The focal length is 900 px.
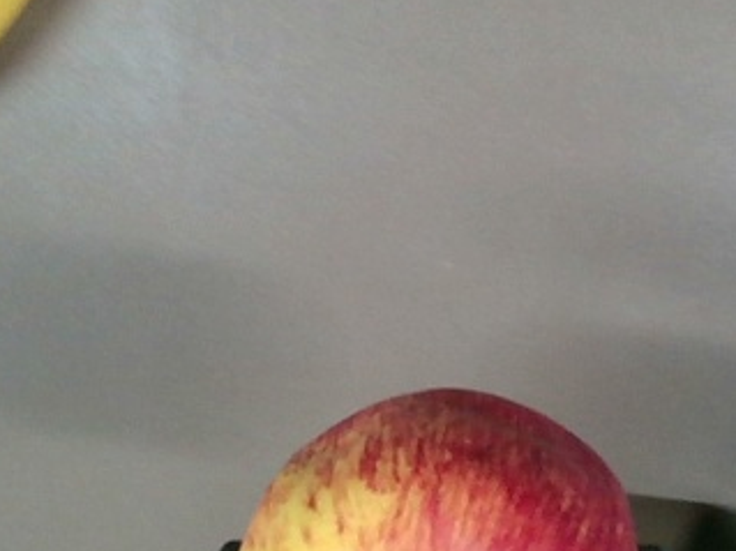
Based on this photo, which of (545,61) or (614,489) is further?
(545,61)

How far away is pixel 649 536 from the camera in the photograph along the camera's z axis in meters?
0.332

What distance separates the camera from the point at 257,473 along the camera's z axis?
0.344 m

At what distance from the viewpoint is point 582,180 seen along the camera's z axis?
0.315 meters

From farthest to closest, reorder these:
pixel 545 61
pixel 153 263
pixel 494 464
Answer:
1. pixel 153 263
2. pixel 545 61
3. pixel 494 464

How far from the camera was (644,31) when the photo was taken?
30.6 centimetres

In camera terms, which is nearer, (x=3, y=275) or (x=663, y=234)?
(x=663, y=234)

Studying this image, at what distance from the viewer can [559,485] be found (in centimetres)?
13.0

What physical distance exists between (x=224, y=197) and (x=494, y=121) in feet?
0.328

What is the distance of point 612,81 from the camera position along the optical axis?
309 mm

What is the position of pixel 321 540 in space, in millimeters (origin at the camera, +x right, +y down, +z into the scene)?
(-6, 37, 127)

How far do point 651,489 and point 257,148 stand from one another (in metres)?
0.194

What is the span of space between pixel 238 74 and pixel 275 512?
0.218m

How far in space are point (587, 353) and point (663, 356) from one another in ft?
0.094

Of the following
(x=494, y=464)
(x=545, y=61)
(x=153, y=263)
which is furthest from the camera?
(x=153, y=263)

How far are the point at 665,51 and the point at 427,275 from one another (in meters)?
0.117

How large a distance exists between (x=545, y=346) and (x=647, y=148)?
81mm

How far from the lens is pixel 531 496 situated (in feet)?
0.417

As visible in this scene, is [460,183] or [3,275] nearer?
[460,183]

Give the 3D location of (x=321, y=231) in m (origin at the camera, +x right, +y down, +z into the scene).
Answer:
(-0.016, -0.016, 0.328)

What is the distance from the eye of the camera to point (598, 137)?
12.31 inches

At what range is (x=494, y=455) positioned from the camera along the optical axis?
0.435 ft

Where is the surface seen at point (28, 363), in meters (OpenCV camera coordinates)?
(-0.122, 0.032, 0.347)
